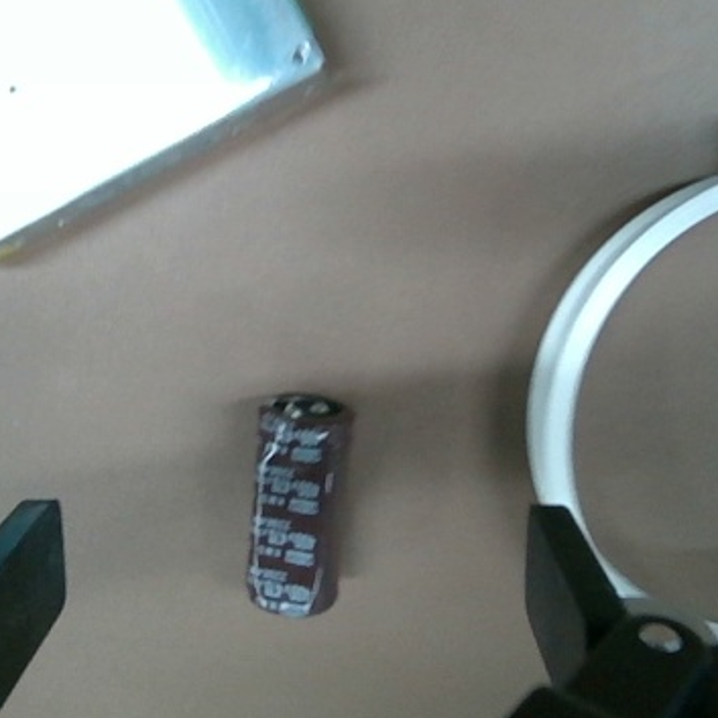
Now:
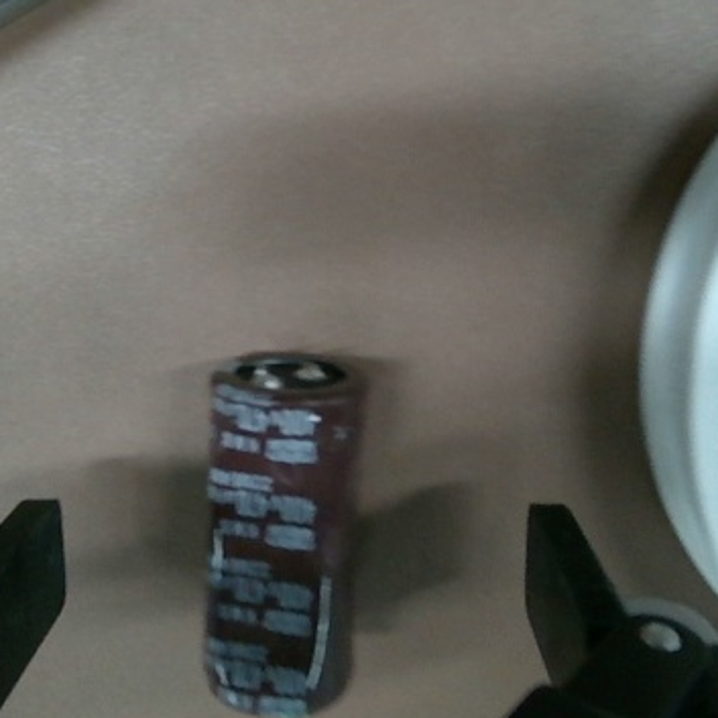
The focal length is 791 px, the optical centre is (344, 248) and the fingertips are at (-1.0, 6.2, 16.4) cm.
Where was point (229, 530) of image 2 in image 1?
[266, 500]
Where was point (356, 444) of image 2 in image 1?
[346, 450]
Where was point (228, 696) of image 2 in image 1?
[261, 601]
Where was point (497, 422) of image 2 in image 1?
[437, 430]
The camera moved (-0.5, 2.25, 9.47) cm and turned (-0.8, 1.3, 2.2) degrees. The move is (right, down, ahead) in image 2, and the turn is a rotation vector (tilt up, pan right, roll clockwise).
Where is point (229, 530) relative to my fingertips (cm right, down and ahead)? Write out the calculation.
In image 1: (266, 500)
Lens distortion: small
Corrected for the turn = (266, 500) rotated by (0.8, -1.3, -2.2) degrees = (258, 492)
Disparity in y = 492 - 530 = -38 px
Pixels from centre = 492 - 248 = 244 px
Depth = (focal length * move down - pixels from centre * move ahead) / disparity = (791 * 2.25 - 244 * 9.47) / (-38) = (1779.75 - 2310.68) / (-38) = -530.93 / (-38) = 14.0 cm
Right of the camera = (x - centre x) * depth / focal length = (229 - 344) * 14.0 / 791 = -2.0 cm
Down from the camera = (y - centre y) * depth / focal length = (530 - 248) * 14.0 / 791 = 5.0 cm
Offset = (right, down, depth) - fingertips = (-2.0, 5.0, 14.0) - (-1.0, 6.2, 16.4) = (-1.0, -1.2, -2.4) cm
Between the fingers? maybe
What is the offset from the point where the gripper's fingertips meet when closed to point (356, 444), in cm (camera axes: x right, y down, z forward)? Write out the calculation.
In image 1: (346, 450)
Lens distortion: small, but there's too little parallax to triangulate reliably
Depth: about 14.5 cm
Right of the camera = (x - centre x) * depth / focal length = (356 - 344) * 14.5 / 791 = 0.2 cm
Down from the camera = (y - centre y) * depth / focal length = (444 - 248) * 14.5 / 791 = 3.6 cm
Offset = (right, down, depth) - fingertips = (0.2, 3.6, 14.5) - (-1.0, 6.2, 16.4) = (1.2, -2.6, -1.9) cm
Between the fingers? no
